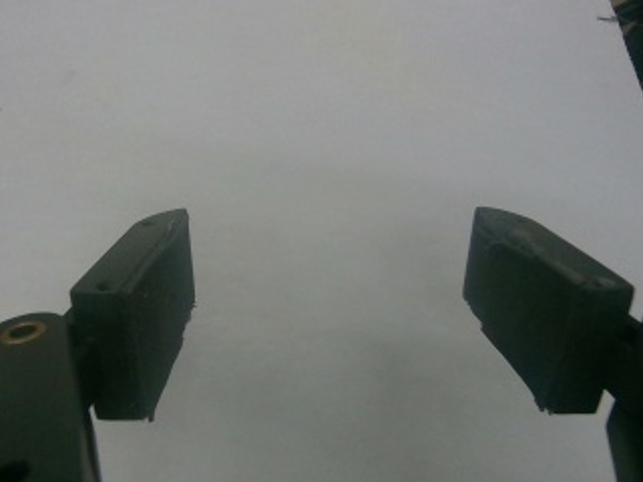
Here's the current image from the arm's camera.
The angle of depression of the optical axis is 58 degrees.
